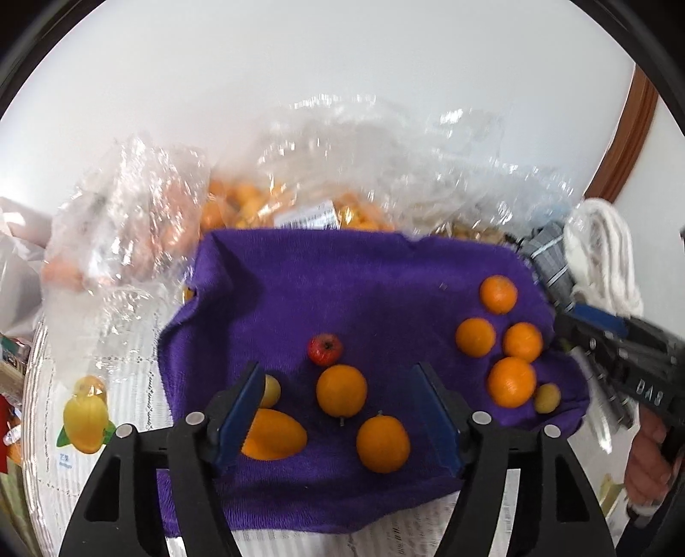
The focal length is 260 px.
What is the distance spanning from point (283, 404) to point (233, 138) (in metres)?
0.26

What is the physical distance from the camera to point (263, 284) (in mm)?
212

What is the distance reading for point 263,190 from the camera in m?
0.22

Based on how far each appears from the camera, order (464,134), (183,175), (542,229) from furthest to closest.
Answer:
(542,229), (464,134), (183,175)

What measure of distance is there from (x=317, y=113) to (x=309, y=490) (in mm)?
305

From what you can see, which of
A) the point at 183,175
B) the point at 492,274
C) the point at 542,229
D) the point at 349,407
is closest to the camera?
the point at 349,407

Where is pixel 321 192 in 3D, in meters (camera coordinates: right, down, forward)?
(-0.016, -0.096, 0.231)

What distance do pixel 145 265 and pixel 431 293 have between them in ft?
0.83

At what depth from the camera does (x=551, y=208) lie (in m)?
0.23

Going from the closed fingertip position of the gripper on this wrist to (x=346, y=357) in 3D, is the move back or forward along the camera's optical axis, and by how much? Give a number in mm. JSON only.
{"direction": "forward", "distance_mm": 57}

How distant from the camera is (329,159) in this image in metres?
0.23

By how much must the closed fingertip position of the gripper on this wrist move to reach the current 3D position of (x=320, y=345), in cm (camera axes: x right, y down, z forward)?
(-1.1, -0.4, 3.9)

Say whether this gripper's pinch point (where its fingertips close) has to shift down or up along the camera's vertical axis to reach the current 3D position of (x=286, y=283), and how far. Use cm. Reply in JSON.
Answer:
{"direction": "up", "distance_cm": 4.6}

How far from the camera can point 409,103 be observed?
0.22 m

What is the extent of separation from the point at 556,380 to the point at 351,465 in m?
0.22

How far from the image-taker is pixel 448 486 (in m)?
0.11

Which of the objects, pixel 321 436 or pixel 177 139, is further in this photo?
pixel 177 139

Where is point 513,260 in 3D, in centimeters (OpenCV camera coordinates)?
(20.4, -4.3, 26.0)

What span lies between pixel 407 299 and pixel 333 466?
152 millimetres

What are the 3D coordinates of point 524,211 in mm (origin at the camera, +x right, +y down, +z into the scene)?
(210, -96, 233)

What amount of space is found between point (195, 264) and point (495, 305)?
26.7cm

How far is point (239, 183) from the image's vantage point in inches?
9.47

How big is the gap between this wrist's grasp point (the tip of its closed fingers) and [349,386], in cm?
2.8

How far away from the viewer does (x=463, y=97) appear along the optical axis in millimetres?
225

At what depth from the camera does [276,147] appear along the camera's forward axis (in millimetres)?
216

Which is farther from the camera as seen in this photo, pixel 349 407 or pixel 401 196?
pixel 401 196

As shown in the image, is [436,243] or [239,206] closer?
[239,206]
